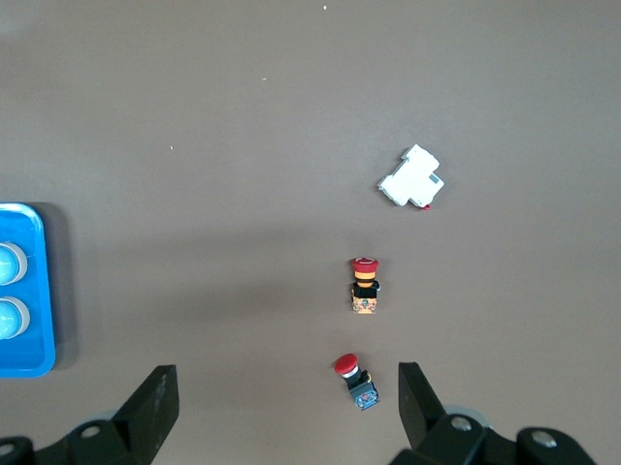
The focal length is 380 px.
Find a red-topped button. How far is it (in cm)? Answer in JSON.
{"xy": [345, 363], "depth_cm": 56.0}
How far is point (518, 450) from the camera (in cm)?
9.7
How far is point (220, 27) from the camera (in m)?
0.524
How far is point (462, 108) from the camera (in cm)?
53.0
